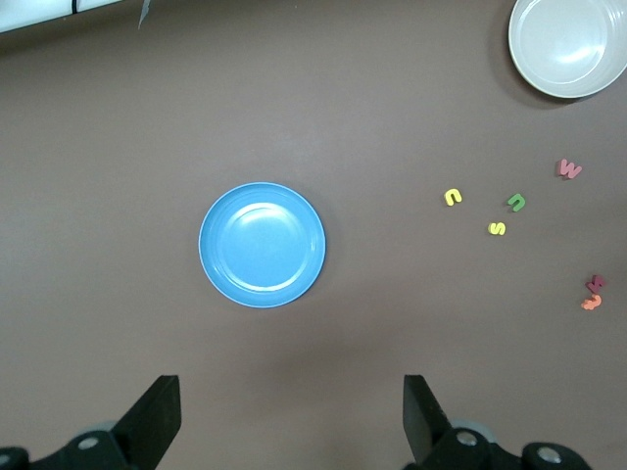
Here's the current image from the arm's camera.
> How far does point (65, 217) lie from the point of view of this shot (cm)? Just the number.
61.1
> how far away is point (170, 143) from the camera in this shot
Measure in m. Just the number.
0.604
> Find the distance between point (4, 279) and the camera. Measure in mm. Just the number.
618
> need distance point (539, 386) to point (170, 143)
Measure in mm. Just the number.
733
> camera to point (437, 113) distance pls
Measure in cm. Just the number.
60.4
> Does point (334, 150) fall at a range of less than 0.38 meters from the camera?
No.
